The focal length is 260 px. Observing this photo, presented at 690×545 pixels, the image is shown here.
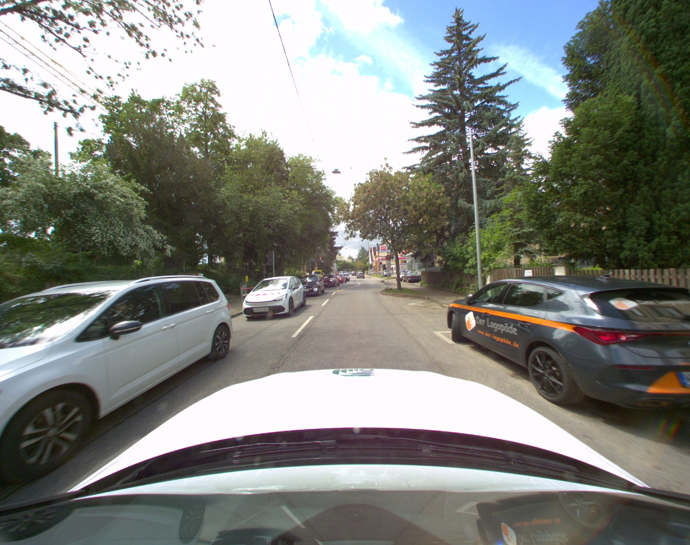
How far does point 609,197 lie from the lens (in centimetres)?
603

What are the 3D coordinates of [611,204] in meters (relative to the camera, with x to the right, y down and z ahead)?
(6.19, -1.55, 6.11)

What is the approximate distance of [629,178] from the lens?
5.90 m

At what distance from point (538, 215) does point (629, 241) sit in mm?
1900

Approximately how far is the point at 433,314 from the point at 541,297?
572 cm

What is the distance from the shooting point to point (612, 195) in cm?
598

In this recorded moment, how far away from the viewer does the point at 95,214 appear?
10650 millimetres

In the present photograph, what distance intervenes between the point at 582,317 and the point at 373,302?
996 centimetres

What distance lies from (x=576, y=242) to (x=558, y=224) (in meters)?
0.60

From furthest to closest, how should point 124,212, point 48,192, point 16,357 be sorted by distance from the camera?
1. point 124,212
2. point 48,192
3. point 16,357

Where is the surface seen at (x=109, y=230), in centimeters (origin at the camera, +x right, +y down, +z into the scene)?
(-972, -161, 1046)

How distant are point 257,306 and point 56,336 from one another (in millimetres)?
7050

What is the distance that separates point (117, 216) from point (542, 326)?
14874 mm

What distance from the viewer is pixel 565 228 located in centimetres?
680

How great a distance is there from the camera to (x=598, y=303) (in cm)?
276

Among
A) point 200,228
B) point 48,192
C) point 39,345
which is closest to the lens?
point 39,345

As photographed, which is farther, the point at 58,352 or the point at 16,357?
the point at 58,352

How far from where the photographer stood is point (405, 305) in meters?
11.4

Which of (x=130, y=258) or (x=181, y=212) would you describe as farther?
(x=181, y=212)

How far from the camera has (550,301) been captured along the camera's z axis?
3.16 m

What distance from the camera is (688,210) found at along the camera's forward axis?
531cm

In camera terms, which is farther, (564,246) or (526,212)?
(526,212)

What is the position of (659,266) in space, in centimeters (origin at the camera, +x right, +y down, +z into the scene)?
(701, -11, 585)
